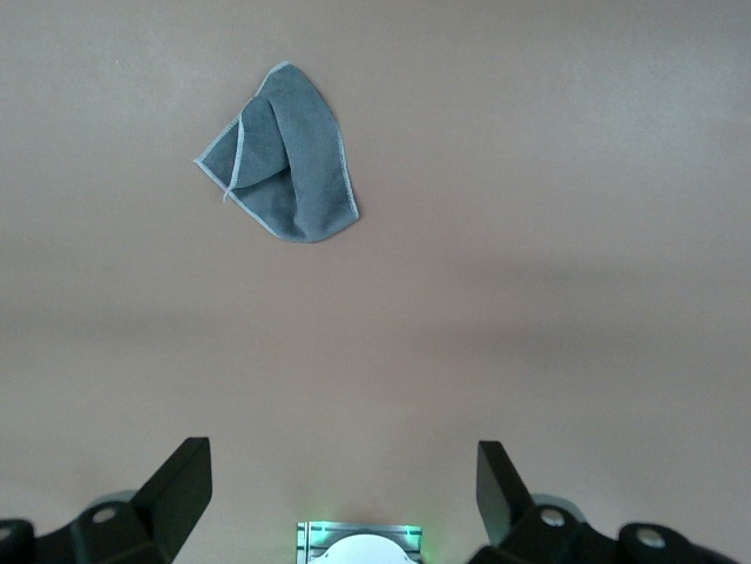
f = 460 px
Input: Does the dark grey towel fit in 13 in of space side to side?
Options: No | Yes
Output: Yes
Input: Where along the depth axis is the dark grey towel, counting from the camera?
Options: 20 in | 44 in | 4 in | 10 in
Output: 20 in
